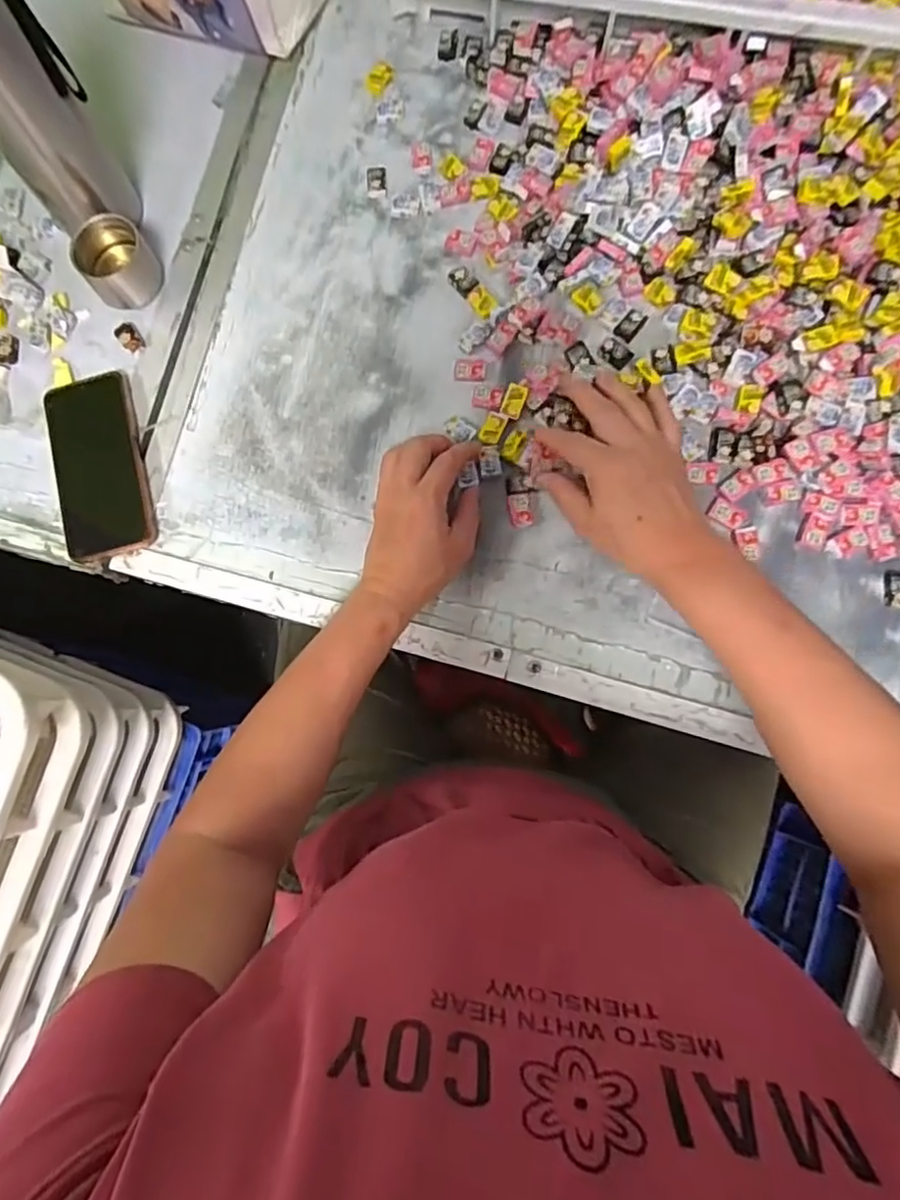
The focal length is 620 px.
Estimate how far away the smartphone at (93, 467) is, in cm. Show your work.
Edge pixels: (80, 379), (116, 555)
Actual span parallel to the image plane ≈ 16.0 cm
Span in pixels = √((116 − 80)² + (555 − 379)²) = 180 px
Distance = focal length × actual span / span in pixels = 620 × 16.0 / 180 = 55.1 cm
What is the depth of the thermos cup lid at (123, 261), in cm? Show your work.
Edge pixels: (84, 222), (152, 302)
Actual span parallel to the image plane ≈ 9.4 cm
Span in pixels = √((152 − 84)² + (302 − 222)²) = 105 px
Distance = focal length × actual span / span in pixels = 620 × 9.4 / 105 = 55.5 cm
